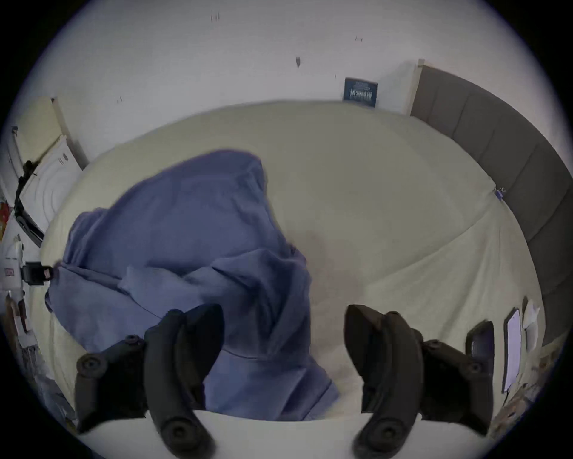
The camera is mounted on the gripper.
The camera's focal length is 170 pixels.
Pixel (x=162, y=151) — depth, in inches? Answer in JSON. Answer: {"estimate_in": 15}
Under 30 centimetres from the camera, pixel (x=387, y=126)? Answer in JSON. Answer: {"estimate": false}
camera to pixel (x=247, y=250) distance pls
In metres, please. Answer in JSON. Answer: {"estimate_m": 0.17}
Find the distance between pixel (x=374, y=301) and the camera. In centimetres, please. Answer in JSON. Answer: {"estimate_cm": 15}
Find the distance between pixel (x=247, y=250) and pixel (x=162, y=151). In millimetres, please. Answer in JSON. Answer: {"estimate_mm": 456}
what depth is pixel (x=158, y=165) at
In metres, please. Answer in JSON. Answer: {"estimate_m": 0.32}
